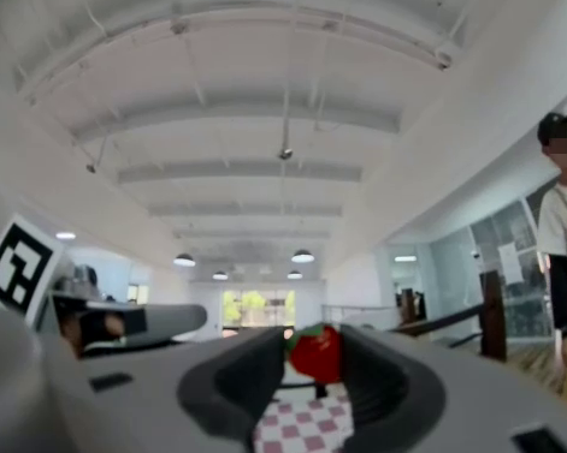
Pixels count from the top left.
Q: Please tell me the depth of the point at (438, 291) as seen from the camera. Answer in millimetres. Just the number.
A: 3161
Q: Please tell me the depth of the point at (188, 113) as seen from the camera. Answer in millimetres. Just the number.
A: 2262
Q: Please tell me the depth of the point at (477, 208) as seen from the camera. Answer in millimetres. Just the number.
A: 2256
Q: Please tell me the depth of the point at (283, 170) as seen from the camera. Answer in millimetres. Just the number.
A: 2620
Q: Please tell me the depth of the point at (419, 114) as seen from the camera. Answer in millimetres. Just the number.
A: 1809
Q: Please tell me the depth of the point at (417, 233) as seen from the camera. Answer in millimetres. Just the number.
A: 3554
